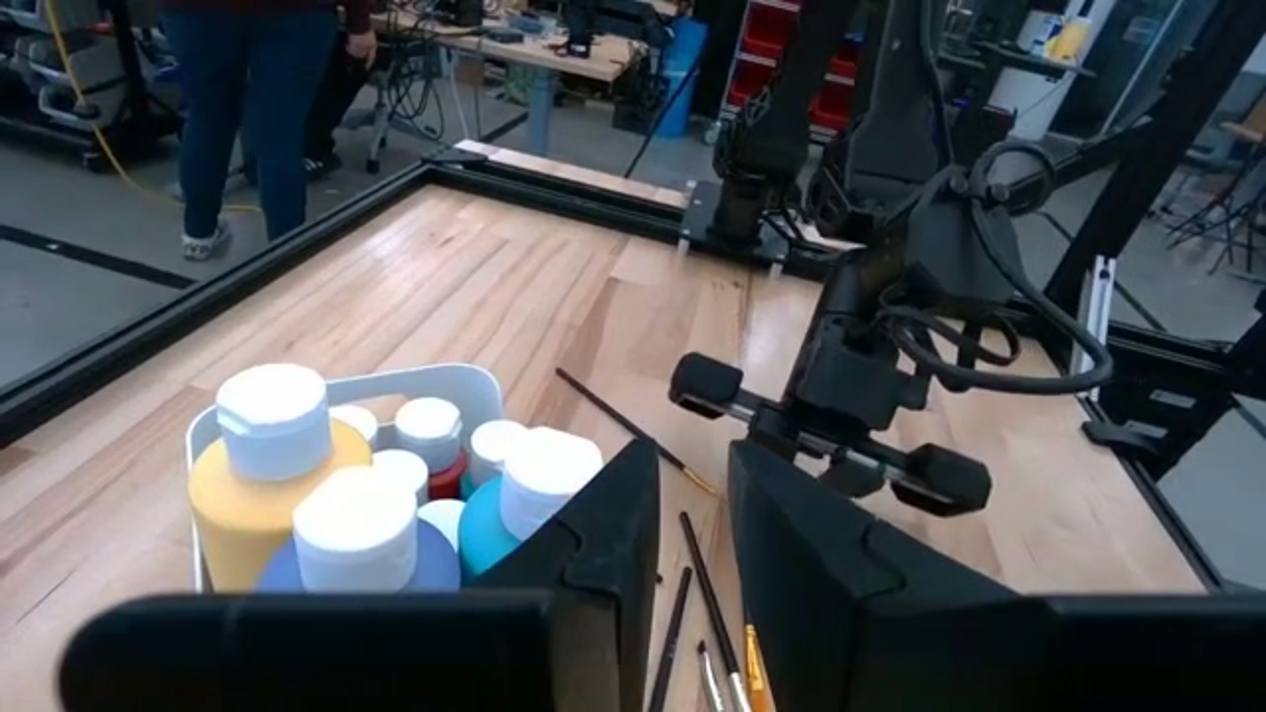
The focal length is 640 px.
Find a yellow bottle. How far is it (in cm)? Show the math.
Location: (283, 447)
Edge pixels: (198, 529), (325, 393)
Span in the image = √((325 − 198)² + (529 − 393)²) = 186 px
True span ≈ 5.1 cm
Distance from the camera = focal length × true span / span in the image = 640 × 5.1 / 186 = 17.5 cm
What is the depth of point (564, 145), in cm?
365.7
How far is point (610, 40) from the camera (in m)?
2.09
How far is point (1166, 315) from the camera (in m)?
3.19
